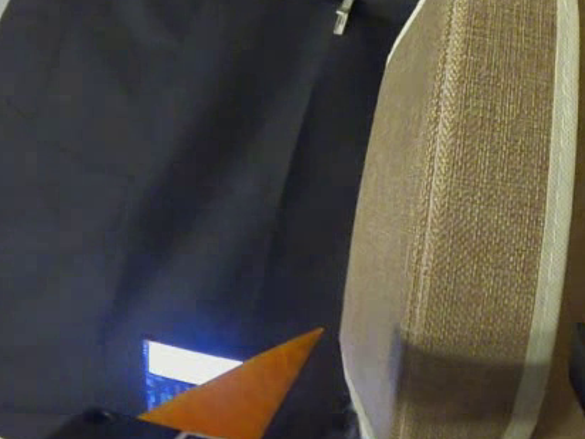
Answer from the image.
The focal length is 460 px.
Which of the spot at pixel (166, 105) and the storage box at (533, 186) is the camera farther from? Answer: spot at pixel (166, 105)
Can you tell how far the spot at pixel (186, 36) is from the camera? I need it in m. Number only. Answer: 1.089
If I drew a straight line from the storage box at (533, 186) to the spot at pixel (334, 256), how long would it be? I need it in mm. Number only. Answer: 965
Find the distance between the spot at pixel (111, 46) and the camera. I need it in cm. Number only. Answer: 109.2
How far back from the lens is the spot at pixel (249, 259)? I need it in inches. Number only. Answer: 43.5
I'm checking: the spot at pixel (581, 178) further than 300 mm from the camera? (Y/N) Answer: N
